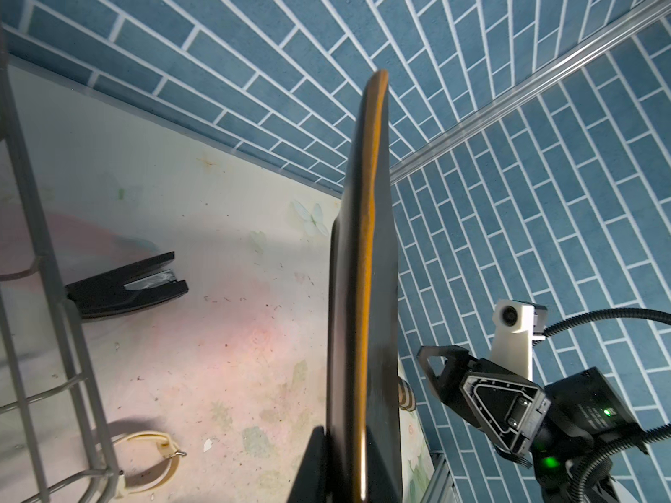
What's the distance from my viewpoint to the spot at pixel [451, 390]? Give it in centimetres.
29

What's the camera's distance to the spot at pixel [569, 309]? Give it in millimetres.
596

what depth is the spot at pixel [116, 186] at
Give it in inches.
13

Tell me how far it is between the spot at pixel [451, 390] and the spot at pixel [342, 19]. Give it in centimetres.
46

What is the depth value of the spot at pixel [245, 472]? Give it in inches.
13

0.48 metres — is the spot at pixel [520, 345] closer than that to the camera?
Yes.

